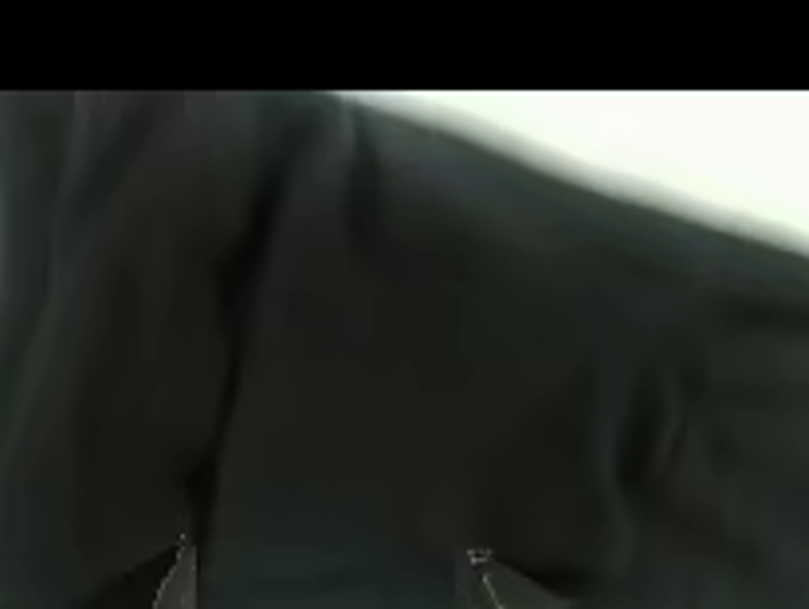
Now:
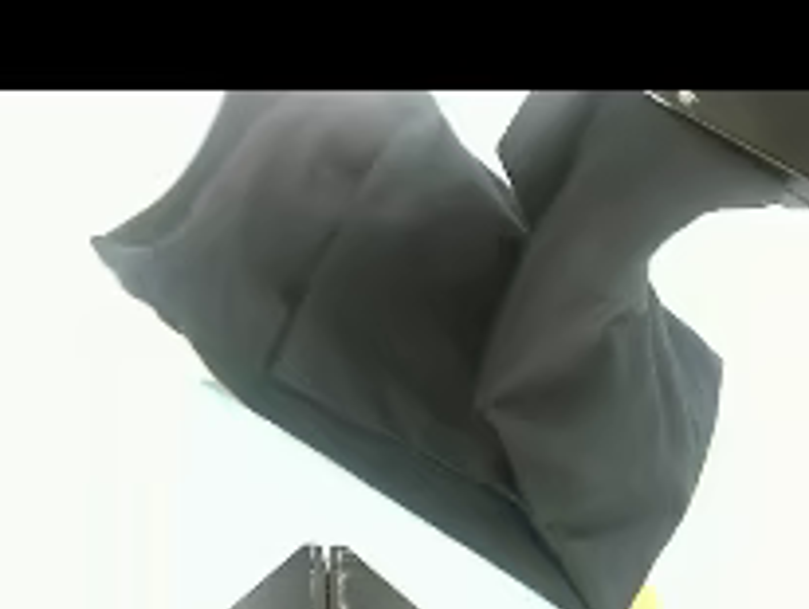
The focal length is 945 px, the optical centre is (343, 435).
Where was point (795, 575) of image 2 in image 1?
out of view
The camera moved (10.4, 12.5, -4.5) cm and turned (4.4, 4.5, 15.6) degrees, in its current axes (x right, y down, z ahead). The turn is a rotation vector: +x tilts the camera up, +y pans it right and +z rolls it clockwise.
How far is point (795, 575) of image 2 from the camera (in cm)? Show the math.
In image 1: out of view, so can't triangulate
Estimated depth: about 60.3 cm
